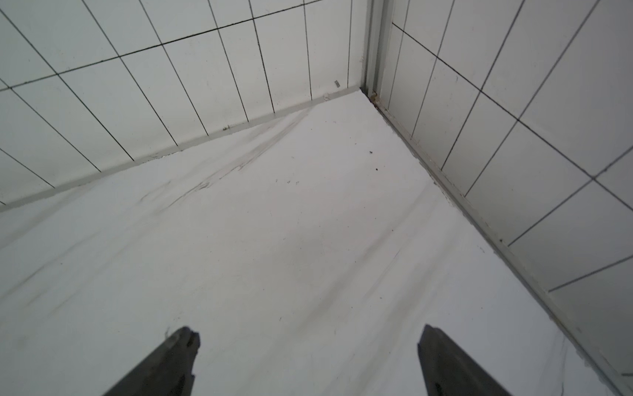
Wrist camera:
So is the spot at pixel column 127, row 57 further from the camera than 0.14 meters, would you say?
Yes.

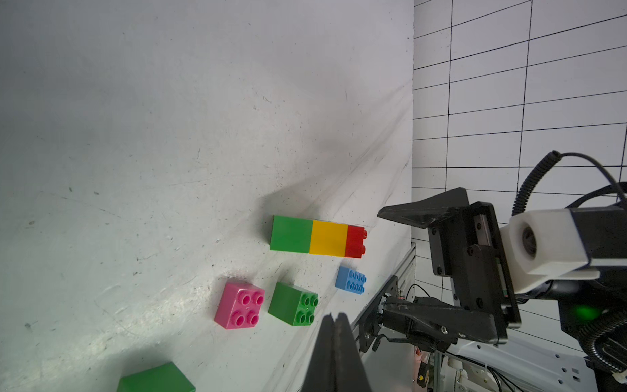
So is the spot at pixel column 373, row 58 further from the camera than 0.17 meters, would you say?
Yes.

